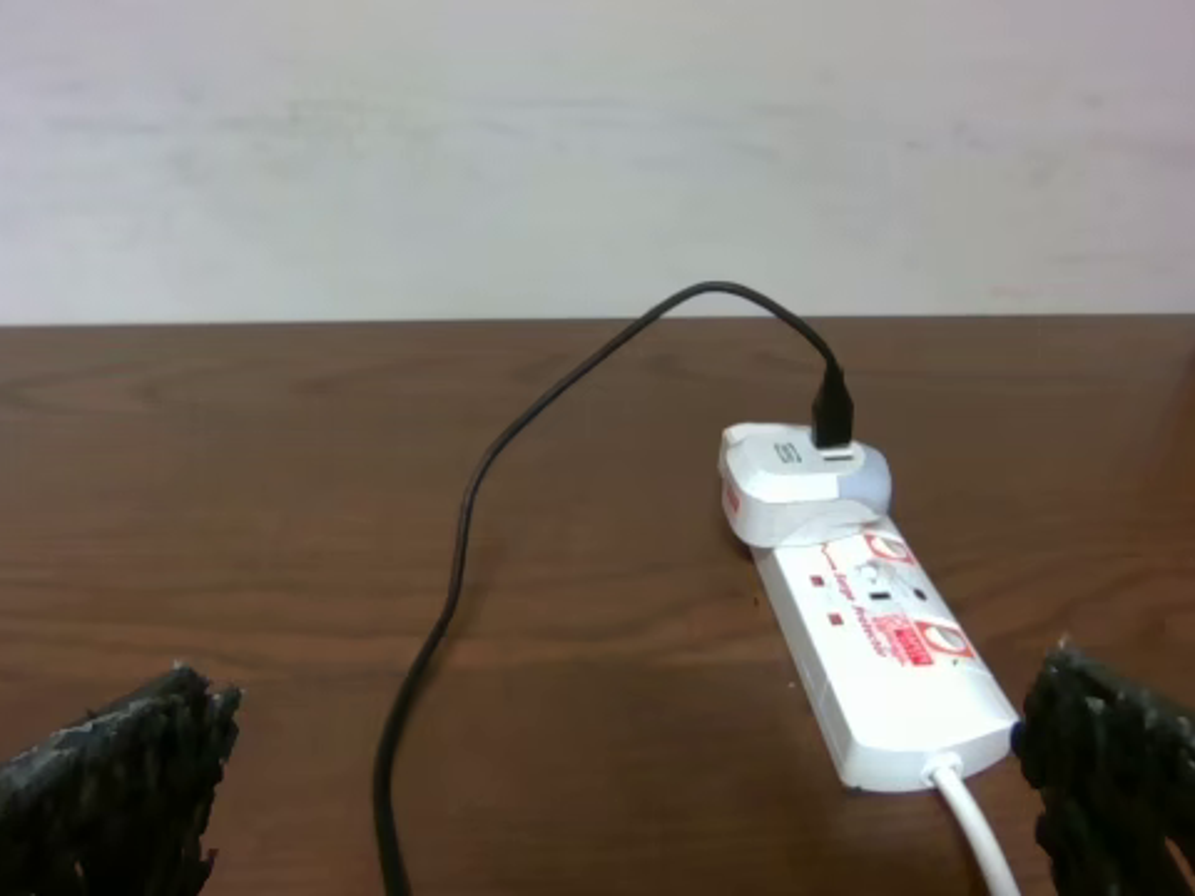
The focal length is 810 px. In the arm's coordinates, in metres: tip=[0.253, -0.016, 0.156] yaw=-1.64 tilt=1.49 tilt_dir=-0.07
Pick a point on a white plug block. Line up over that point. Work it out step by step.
White plug block: pixel (805, 474)
Spot straight below the gripper: below the picture
Gap right in the picture ≈ 0.087 m
Gap up in the picture ≈ 0.225 m
Picture right, in the arm's axes = (cos(yaw), sin(yaw)) = (cos(-1.64), sin(-1.64)) = (-0.069, -0.998)
Picture up, in the arm's axes = (-sin(yaw), cos(yaw)) = (0.998, -0.069)
Move = gap right × picture right + gap up × picture up = 0.087 × (-0.069, -0.998) + 0.225 × (0.998, -0.069) = (0.219, -0.102) m
Goal = tip + move = (0.253, -0.016) + (0.219, -0.102) = (0.472, -0.118) m
Distance to move = √(0.219² + (-0.102)²) = 0.242 m
Lined up already (within 0.02 m)? 0.242 ≥ 0.02, so no
